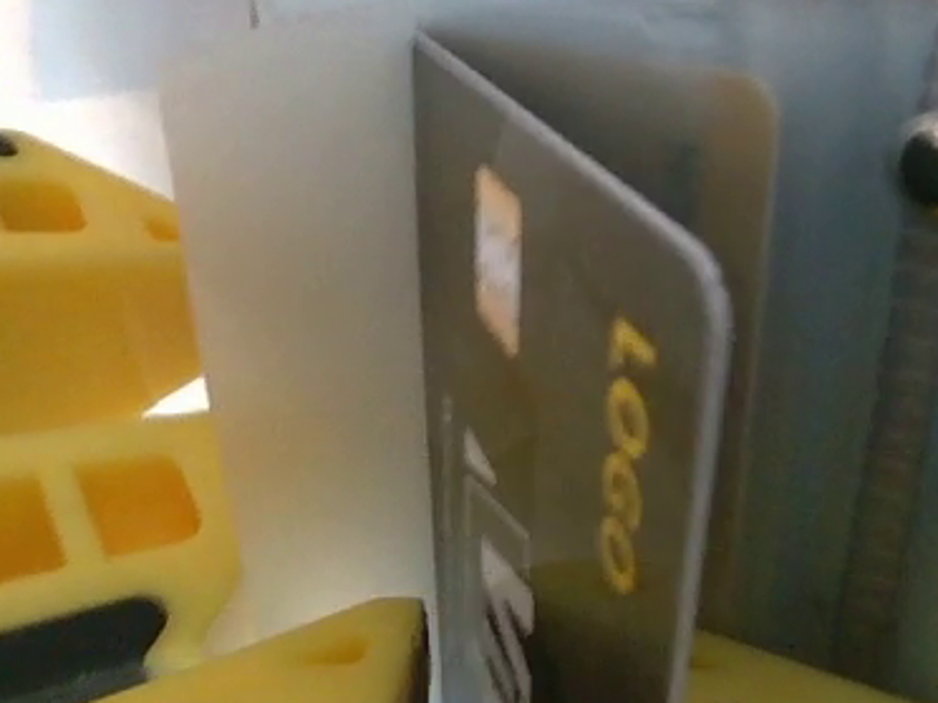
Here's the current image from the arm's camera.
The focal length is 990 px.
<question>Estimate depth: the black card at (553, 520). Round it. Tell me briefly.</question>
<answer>That's 7cm.</answer>
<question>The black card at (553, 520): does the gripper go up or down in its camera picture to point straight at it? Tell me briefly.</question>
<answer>Up, in the camera frame.</answer>
